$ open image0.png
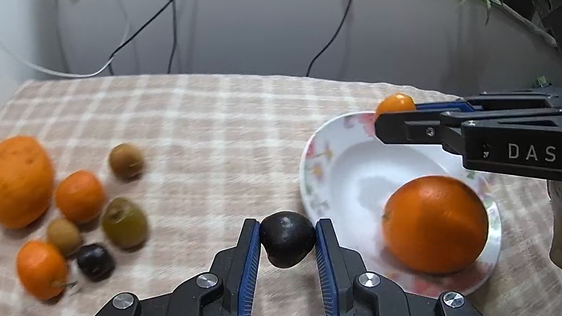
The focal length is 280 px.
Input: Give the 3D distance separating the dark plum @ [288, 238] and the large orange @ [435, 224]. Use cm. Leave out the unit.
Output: 8.9
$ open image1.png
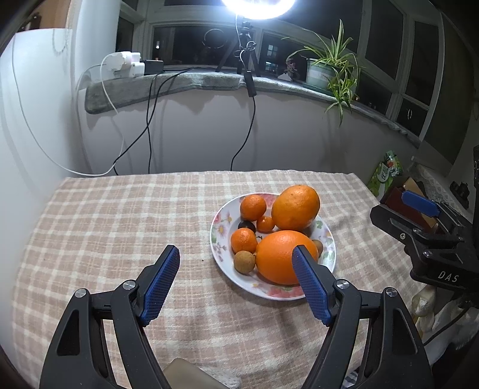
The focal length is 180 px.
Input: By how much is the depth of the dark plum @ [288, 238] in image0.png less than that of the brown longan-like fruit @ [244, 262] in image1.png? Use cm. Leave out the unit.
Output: 8.1
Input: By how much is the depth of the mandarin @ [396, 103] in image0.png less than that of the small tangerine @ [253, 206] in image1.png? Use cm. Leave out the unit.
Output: 9.2
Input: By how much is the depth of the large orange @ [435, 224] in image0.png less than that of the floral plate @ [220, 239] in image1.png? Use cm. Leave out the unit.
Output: 9.0
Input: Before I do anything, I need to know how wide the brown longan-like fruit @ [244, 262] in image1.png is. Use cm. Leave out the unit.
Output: 2.5
